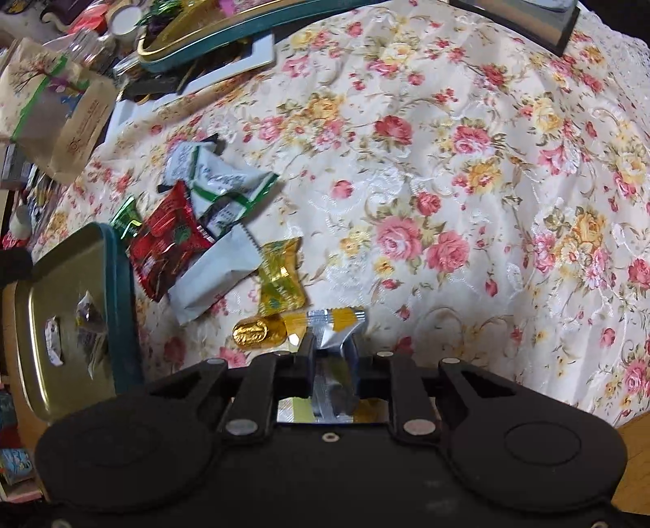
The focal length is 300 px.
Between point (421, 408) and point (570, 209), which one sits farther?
point (570, 209)

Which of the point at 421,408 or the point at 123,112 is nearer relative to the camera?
the point at 421,408

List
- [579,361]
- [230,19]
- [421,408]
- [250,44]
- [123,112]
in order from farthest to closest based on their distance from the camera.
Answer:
[123,112]
[250,44]
[230,19]
[579,361]
[421,408]

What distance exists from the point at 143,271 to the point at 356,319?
0.160 metres

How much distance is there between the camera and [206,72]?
0.785 ft

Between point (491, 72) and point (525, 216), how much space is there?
123mm

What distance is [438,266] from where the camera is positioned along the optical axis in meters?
0.174

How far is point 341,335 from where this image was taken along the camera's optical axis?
0.435 ft

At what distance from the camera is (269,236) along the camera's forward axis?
203 millimetres

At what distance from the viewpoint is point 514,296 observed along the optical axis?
14.9 centimetres

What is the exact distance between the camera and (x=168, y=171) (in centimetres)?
21.2

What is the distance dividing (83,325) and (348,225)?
25.1 cm

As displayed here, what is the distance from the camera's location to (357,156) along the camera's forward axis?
0.188 meters

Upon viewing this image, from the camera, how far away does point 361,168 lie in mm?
186

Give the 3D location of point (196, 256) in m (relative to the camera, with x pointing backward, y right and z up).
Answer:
(-0.210, -0.102, 0.008)

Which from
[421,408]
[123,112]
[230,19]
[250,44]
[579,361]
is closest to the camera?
[421,408]

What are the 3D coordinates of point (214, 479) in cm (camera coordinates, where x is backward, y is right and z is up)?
(-4.0, -2.1, -3.7)

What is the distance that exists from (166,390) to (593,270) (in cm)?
23.3

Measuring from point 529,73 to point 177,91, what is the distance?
316mm

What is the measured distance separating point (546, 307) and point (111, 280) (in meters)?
0.324

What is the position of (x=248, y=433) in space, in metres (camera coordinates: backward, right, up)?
(-0.054, -0.017, -0.034)

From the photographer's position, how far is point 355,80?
205 mm

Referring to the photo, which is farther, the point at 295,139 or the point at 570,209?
the point at 295,139
